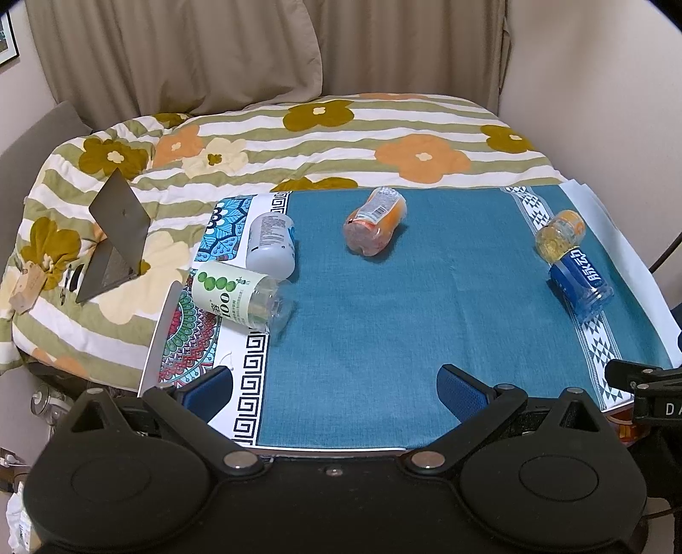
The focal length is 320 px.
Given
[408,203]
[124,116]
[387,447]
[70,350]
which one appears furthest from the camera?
[124,116]

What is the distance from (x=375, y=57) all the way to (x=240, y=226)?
4.019ft

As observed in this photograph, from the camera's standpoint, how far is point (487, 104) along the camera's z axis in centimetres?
122.2

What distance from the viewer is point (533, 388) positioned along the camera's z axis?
288 millimetres

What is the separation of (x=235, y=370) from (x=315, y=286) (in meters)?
0.14

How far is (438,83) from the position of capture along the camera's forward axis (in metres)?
1.24

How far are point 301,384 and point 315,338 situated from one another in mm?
55

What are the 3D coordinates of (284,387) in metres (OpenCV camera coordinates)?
(-0.051, 0.095, 0.316)

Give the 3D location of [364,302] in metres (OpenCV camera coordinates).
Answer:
(0.035, 0.008, 0.371)

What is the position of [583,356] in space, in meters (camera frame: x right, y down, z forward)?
(0.308, 0.076, 0.299)

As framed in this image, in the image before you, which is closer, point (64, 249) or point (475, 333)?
point (475, 333)

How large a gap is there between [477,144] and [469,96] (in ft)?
2.14

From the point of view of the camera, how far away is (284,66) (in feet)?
3.56

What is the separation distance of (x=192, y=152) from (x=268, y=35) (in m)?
0.60

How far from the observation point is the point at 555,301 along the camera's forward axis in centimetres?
35.0

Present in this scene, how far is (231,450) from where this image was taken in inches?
2.51

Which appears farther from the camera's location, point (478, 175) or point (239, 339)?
point (478, 175)

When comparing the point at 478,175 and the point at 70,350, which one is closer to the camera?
the point at 70,350

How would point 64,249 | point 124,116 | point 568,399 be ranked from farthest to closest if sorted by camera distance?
1. point 124,116
2. point 64,249
3. point 568,399

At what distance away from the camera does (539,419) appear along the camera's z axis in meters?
0.08

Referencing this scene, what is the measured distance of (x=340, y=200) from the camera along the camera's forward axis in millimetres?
484

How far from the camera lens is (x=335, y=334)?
349 mm

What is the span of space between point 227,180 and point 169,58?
857mm
